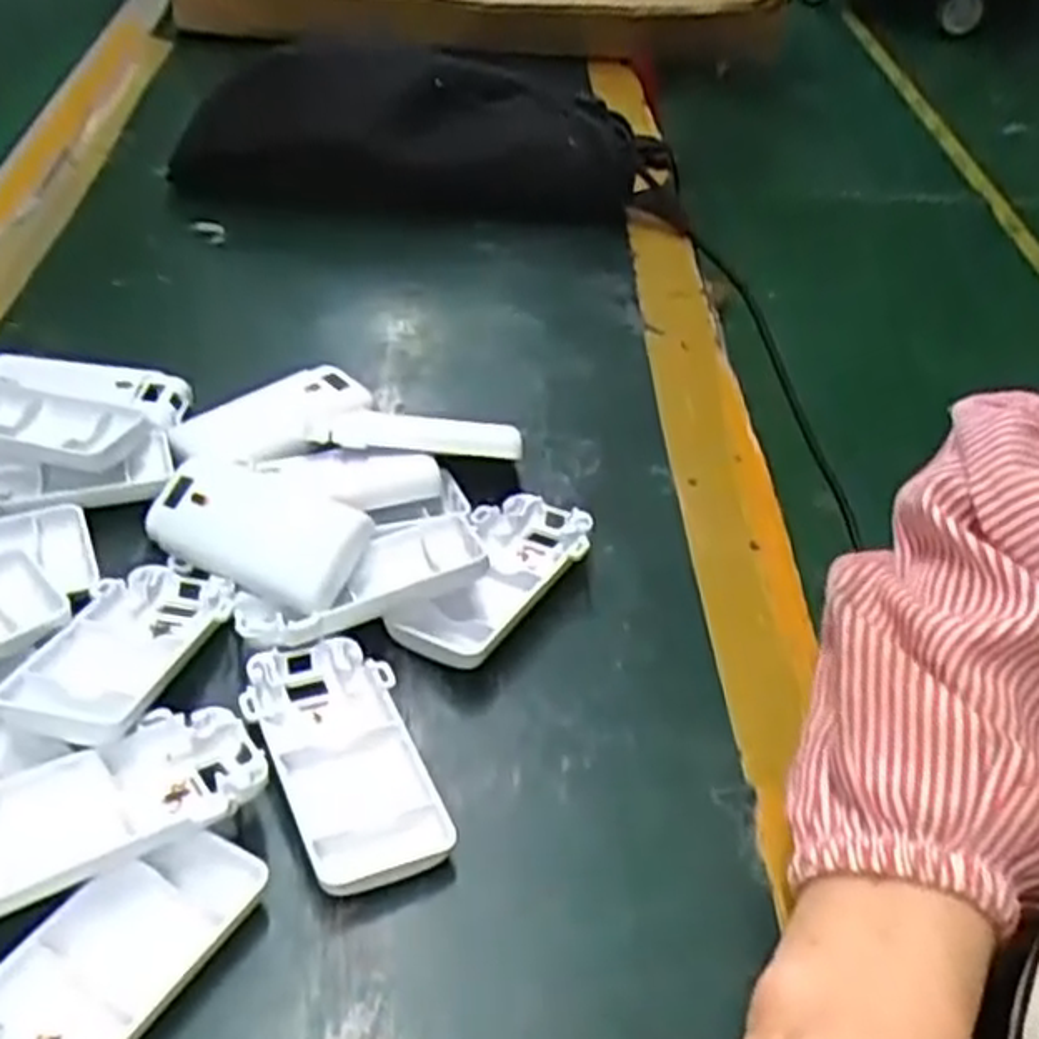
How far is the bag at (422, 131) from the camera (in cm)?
66.8
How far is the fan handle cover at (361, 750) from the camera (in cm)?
35.6
